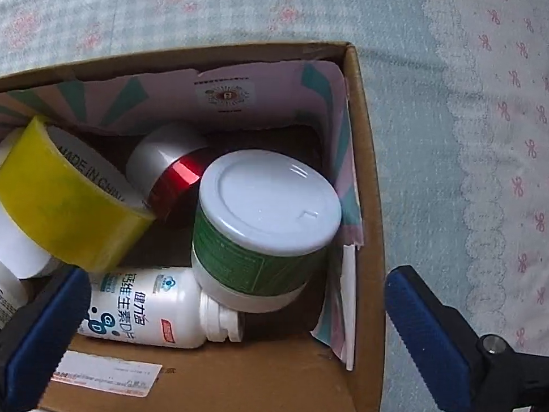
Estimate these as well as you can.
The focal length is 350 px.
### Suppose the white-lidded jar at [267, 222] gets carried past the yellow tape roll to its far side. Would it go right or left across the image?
left

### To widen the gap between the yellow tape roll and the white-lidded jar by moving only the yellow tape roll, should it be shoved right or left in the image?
left

